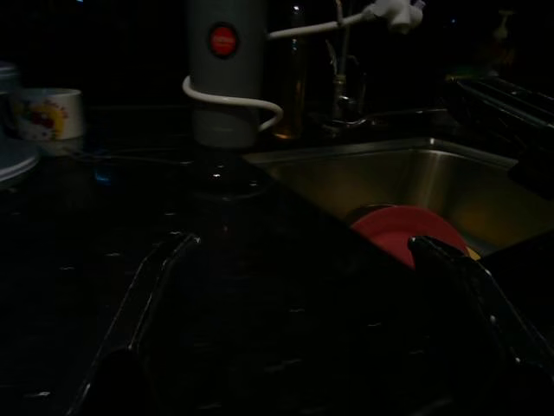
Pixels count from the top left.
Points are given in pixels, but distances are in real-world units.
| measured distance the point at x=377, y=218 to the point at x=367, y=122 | 387 millimeters |
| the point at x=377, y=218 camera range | 473 millimeters |
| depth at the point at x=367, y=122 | 795 millimeters |
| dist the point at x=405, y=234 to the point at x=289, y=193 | 184 millimeters |
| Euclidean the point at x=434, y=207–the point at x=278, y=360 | 692 millimeters |
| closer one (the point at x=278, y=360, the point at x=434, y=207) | the point at x=278, y=360 |
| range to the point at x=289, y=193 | 421 millimeters |
